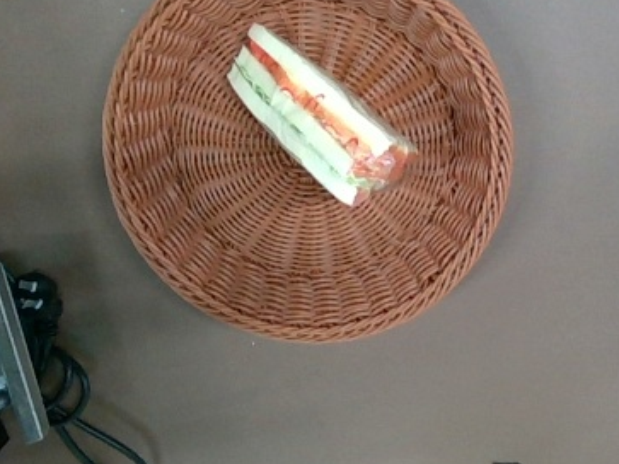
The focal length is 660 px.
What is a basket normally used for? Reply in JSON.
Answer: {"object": "basket", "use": "holding or carrying items"}
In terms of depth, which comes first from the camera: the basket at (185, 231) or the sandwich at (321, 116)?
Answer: The sandwich.
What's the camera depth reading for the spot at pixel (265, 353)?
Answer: 58.4 centimeters.
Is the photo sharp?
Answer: No, it looks slightly soft and grainy.
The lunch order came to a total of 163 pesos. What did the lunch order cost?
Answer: The lunch order cost 163 pesos.
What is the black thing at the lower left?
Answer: It is a coiled black cable with a plug.
